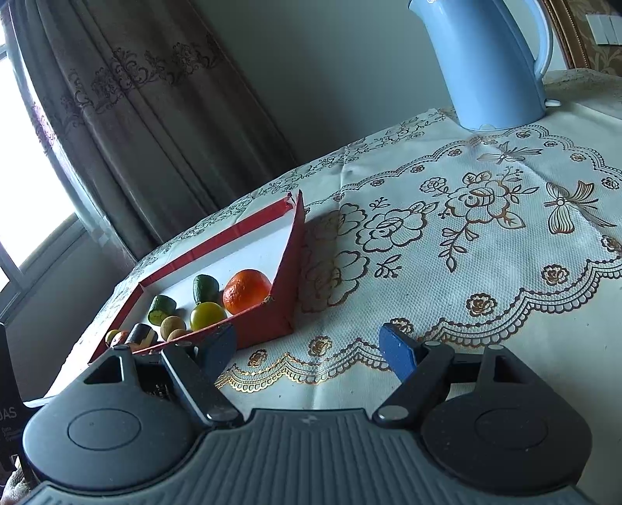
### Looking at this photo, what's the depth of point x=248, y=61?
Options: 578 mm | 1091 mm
1091 mm

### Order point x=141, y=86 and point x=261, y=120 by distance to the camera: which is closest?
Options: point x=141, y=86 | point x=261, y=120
point x=141, y=86

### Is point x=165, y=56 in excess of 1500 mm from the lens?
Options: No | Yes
No

